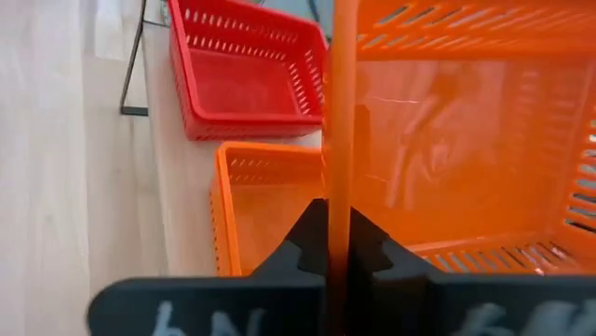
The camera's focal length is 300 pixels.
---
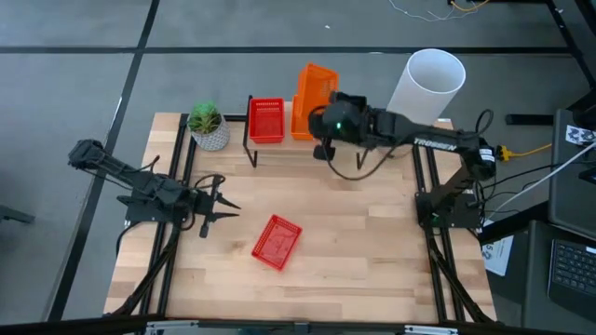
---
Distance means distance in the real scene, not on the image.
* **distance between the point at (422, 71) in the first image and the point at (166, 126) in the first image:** 201 millimetres
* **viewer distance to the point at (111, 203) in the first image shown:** 336 millimetres
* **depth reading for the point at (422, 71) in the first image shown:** 167 millimetres
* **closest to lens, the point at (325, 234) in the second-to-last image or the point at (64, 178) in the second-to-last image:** the point at (325, 234) in the second-to-last image
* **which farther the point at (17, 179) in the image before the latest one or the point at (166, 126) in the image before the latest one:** the point at (17, 179) in the image before the latest one
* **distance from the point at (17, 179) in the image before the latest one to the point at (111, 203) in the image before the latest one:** 83 millimetres
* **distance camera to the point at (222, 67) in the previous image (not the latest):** 309 millimetres
